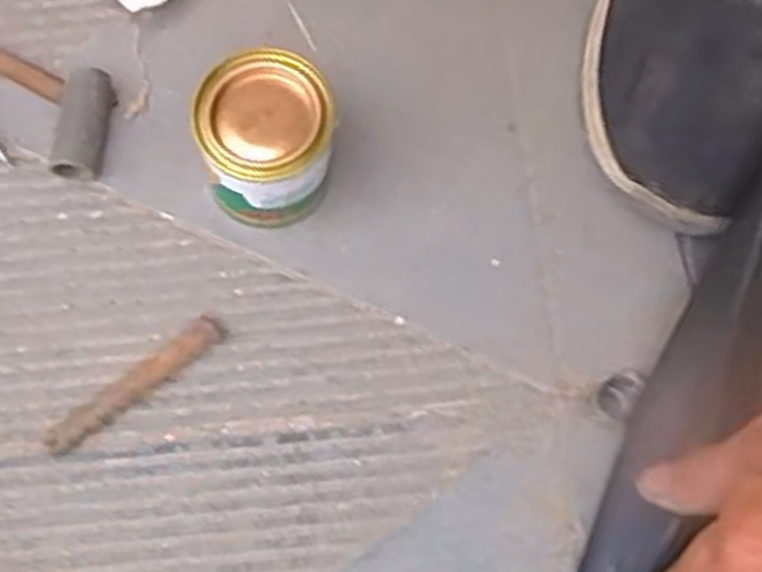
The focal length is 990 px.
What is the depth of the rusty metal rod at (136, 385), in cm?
39.9
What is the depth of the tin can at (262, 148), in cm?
40.0
